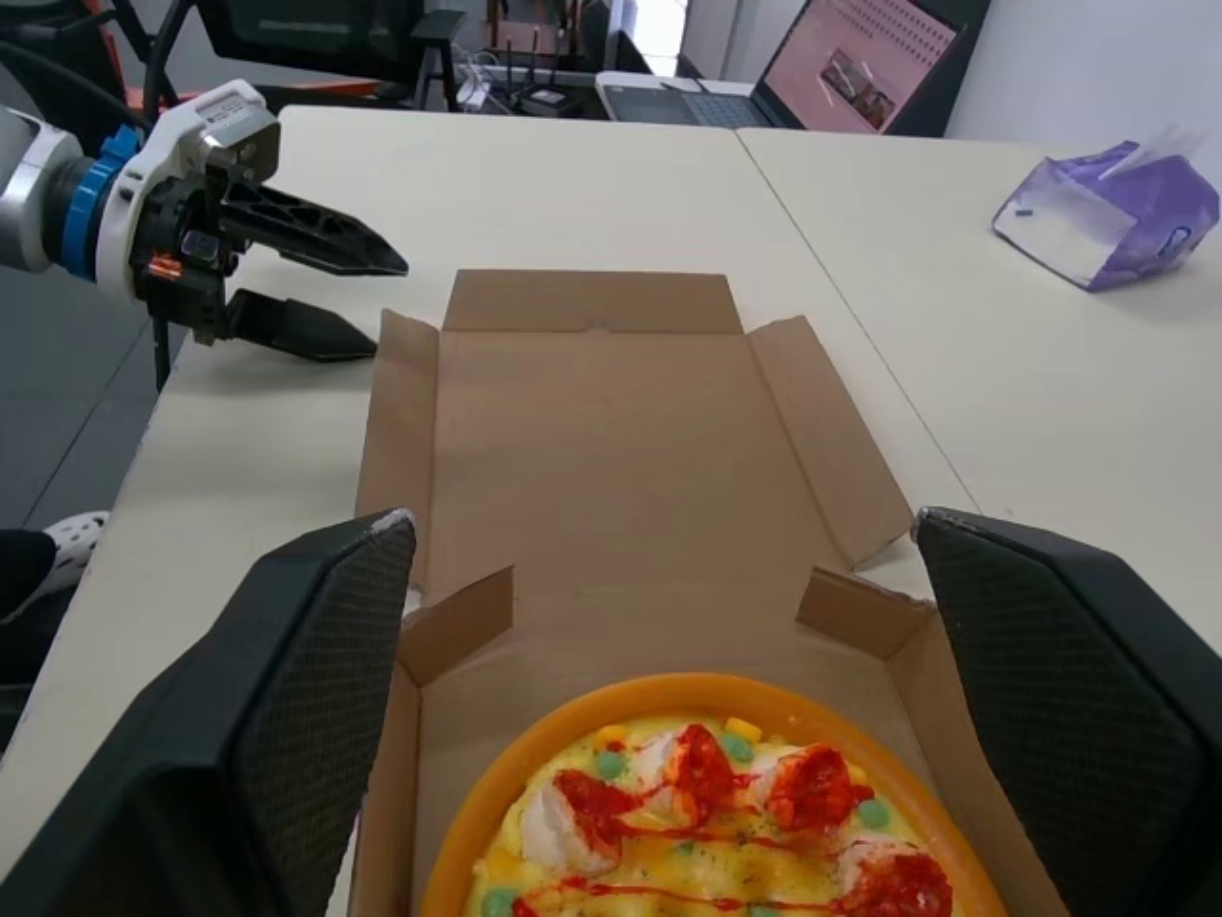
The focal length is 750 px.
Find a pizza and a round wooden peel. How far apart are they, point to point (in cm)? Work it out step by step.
Pizza: pixel (659, 816), depth ≈ 20.8 cm
Round wooden peel: pixel (778, 711), depth ≈ 24.2 cm
Difference in the image plane ≈ 4.4 cm
Depth difference = 24.2 − 20.8 = 3.4 cm
Straight-line distance = √(difference in the image plane² + depth difference²) = √(4.4² + 3.4²) = 5.6 cm
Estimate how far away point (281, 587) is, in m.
0.070
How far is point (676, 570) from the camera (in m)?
0.309
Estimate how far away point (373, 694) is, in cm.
8.2
